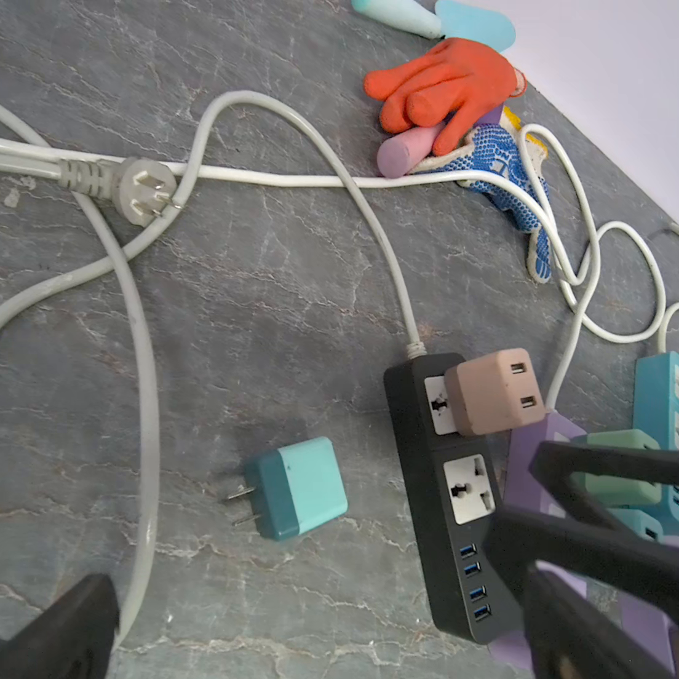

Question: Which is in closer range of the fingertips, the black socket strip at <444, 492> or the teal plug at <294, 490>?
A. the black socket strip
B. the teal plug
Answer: B.

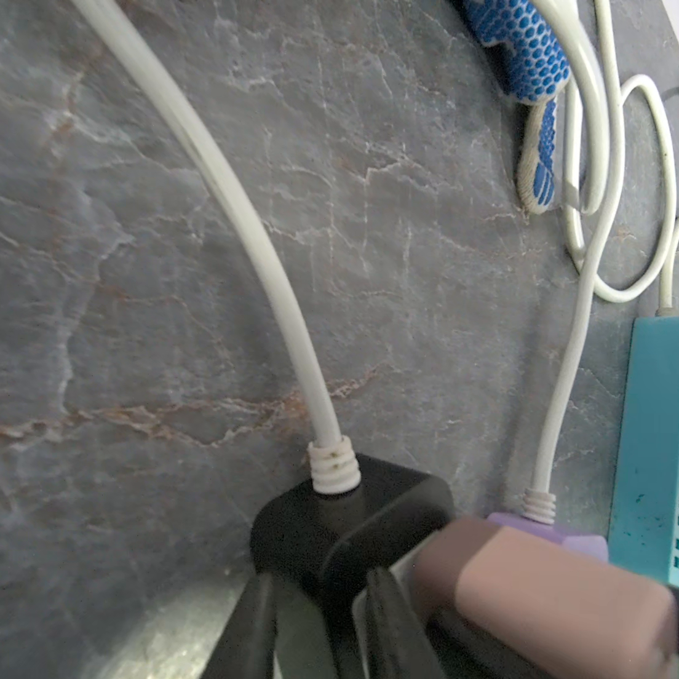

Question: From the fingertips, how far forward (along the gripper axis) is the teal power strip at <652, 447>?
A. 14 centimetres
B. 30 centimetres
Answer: A.

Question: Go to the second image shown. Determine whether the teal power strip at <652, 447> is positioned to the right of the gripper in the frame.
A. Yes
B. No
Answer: A.

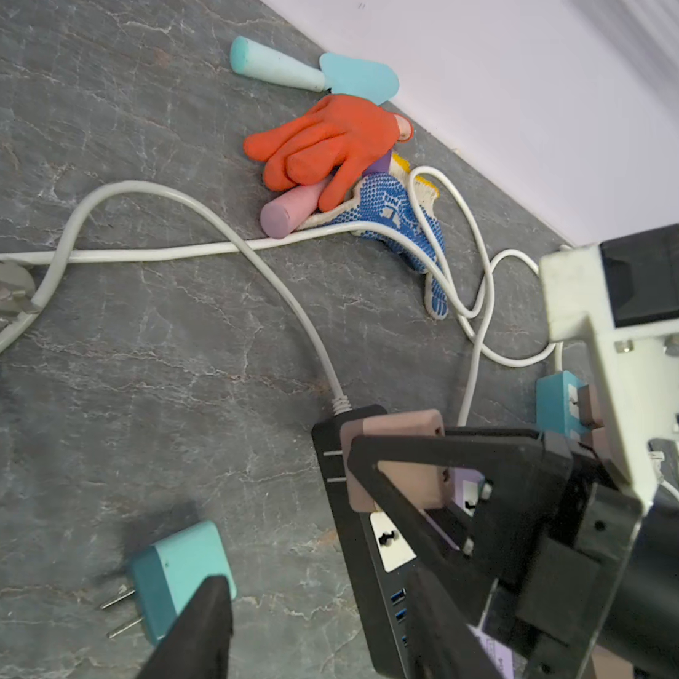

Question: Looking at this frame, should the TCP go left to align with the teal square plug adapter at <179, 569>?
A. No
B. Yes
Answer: B.

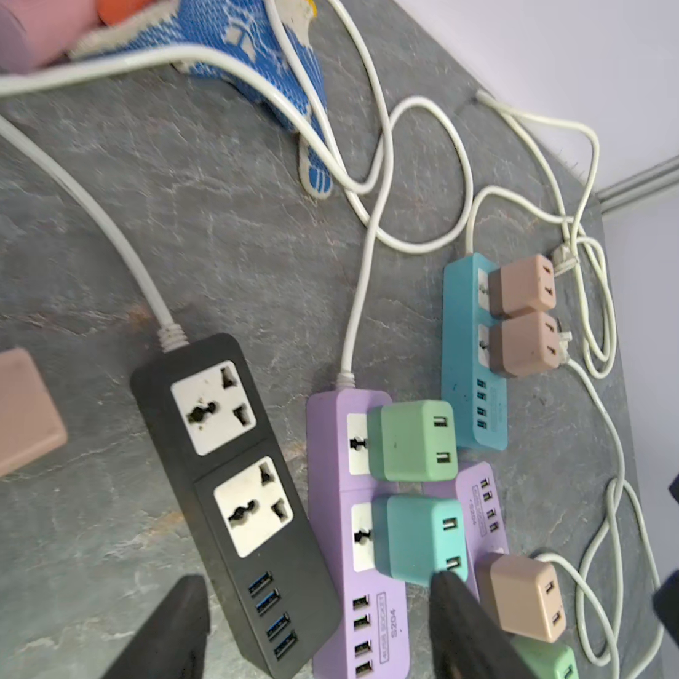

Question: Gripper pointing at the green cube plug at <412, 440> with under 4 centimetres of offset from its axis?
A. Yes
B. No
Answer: B.

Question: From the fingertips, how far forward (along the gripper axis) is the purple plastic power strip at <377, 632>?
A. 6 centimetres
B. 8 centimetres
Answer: B.

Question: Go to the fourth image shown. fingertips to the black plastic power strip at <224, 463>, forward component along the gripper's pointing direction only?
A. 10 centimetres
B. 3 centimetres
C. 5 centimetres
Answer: A.

